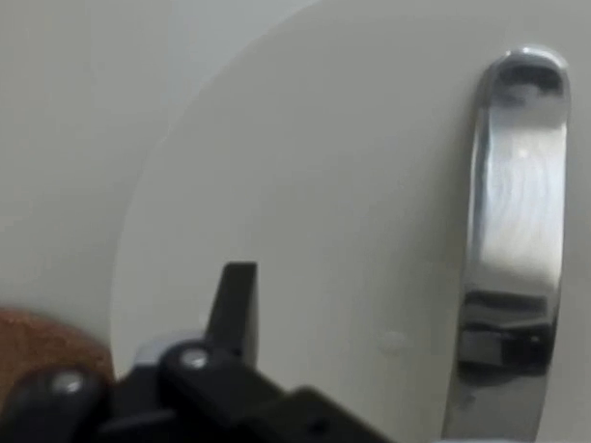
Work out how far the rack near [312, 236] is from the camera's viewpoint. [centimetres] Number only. Not in the image
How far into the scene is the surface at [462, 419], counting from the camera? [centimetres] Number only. 15.1
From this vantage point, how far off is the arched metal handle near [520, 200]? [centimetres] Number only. 14.8
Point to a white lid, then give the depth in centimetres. [346, 190], 17.4 cm
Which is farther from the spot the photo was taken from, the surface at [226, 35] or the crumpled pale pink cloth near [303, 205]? Not visible
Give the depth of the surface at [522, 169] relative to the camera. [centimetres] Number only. 15.1
